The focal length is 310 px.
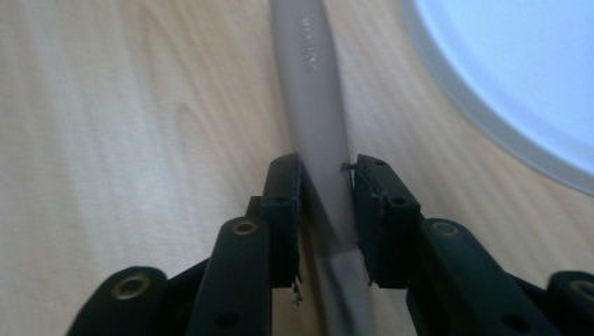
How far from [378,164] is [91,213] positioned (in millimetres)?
101

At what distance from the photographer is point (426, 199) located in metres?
0.115

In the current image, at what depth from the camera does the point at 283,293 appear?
9.4cm

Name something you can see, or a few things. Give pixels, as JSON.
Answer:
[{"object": "handle", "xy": [313, 90]}]

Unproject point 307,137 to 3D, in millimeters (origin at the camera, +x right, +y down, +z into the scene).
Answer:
(3, -9, 92)

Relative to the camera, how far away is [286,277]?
0.077 m

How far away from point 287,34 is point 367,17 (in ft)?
0.179

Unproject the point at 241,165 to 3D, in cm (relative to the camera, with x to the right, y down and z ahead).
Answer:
(-2.1, -0.1, 11.5)

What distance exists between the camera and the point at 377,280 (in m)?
0.079

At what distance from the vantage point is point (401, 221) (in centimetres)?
7.3

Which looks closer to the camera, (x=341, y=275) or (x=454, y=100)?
(x=341, y=275)

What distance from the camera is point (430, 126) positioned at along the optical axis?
123 millimetres

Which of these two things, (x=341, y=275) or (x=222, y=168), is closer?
(x=341, y=275)

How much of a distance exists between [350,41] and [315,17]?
0.107 ft

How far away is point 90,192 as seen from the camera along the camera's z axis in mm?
110

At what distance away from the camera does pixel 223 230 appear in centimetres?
7.0

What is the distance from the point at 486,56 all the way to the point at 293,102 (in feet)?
0.276

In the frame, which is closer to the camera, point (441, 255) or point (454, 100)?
point (441, 255)
